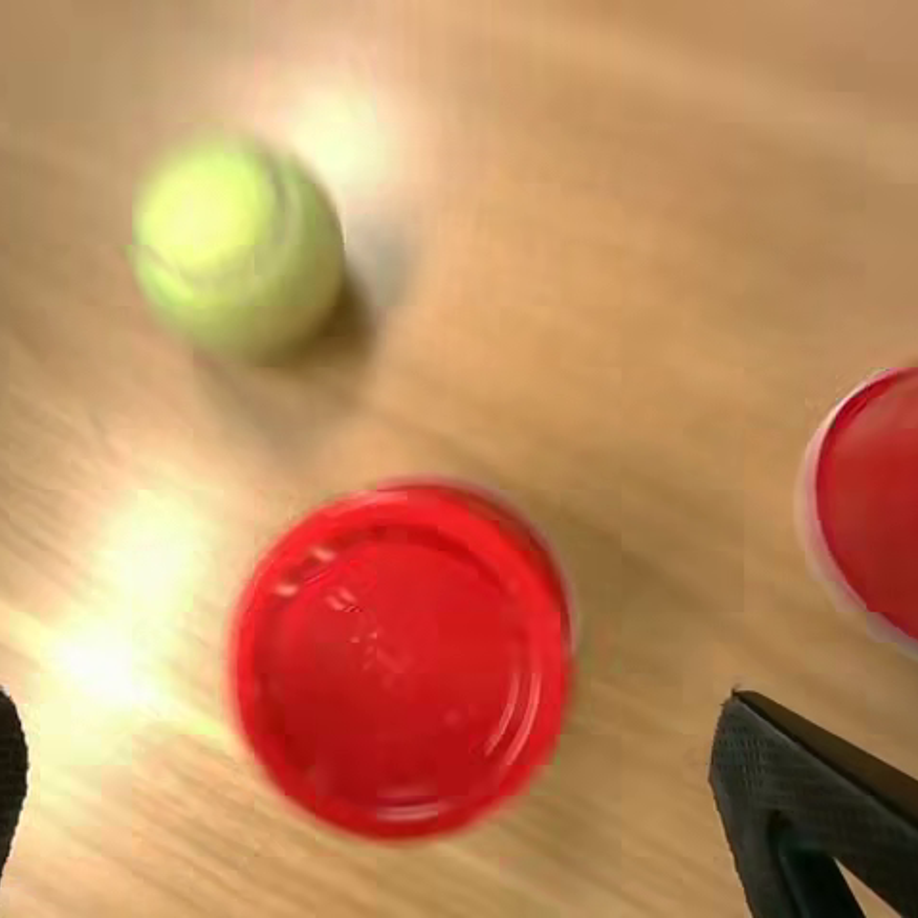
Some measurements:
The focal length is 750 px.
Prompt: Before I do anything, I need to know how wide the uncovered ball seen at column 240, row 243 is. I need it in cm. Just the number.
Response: 6.4

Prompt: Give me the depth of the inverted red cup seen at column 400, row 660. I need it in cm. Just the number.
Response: 12.9

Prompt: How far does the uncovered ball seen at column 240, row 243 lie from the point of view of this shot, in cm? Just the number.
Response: 20.0

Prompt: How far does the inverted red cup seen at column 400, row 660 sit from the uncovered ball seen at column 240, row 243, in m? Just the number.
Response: 0.124

